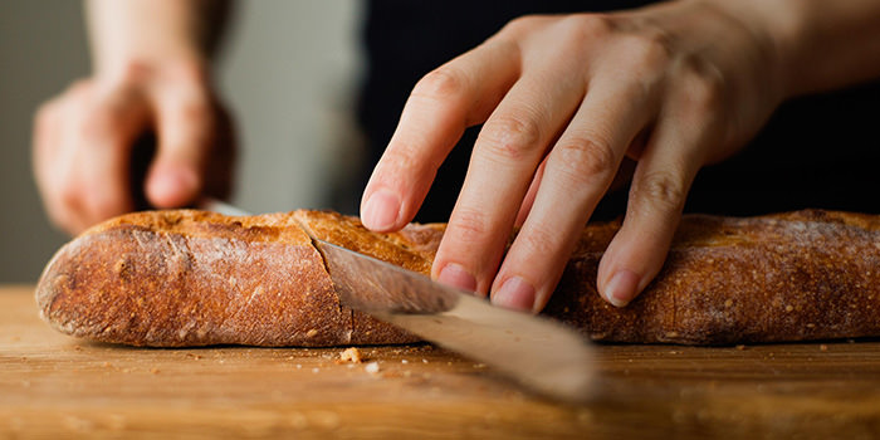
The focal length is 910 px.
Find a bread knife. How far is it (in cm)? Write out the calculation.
Pixel: (459, 321)
Opposite edges: (199, 204), (591, 381)
Size in the image = √((591 - 199)² + (381 - 204)²) = 430 px
Actual size ≈ 17.0 cm
Depth = focal length · actual size / size in the image = 910 · 17.0 / 430 = 36.0 cm
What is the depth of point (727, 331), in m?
0.428
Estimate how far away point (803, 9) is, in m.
0.545
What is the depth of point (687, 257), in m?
0.435
